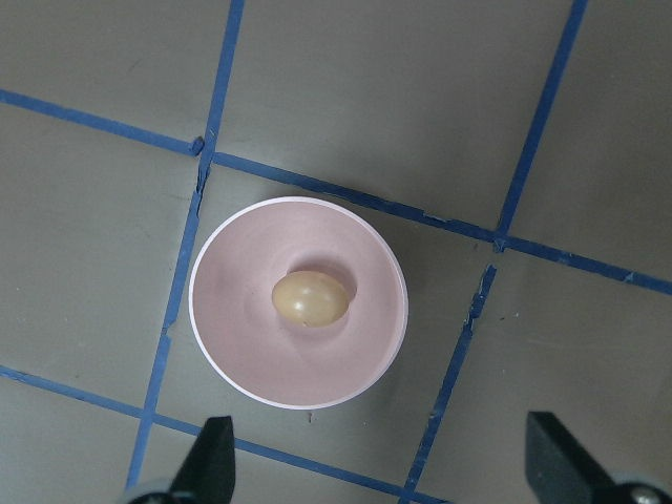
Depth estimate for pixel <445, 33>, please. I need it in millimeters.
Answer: 339 mm.
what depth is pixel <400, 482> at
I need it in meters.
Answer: 0.416 m.
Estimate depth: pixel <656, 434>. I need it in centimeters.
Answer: 39.1 cm.
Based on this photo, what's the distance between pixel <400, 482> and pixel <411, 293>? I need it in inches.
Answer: 6.7 in.
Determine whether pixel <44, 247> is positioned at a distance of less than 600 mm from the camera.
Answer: Yes.
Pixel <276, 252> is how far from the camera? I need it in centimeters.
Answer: 37.4 cm.
